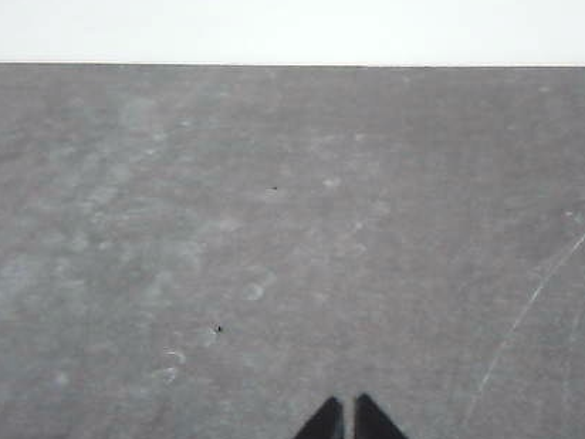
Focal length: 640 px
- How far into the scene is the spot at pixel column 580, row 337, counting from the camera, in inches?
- 12.0 in
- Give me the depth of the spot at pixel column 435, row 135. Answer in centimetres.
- 53.3 cm
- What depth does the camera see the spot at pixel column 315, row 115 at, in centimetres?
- 58.3 cm
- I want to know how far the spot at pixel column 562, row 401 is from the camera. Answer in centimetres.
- 27.0 cm
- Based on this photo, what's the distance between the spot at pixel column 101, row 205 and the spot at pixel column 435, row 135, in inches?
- 10.6 in
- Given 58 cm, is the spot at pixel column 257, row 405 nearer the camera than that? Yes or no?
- yes
